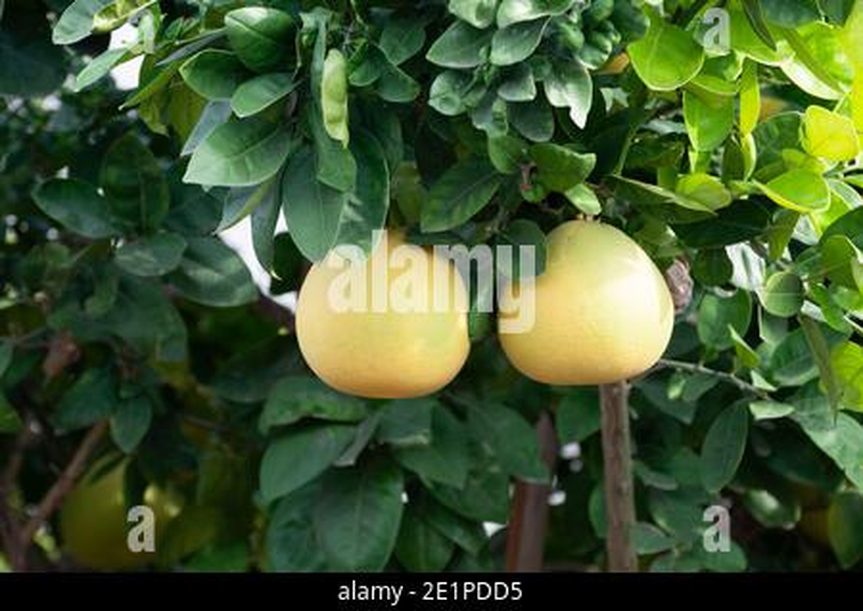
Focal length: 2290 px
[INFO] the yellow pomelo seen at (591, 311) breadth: 0.15m.
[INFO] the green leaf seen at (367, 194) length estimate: 0.10m.
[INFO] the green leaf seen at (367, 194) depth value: 1.97m.
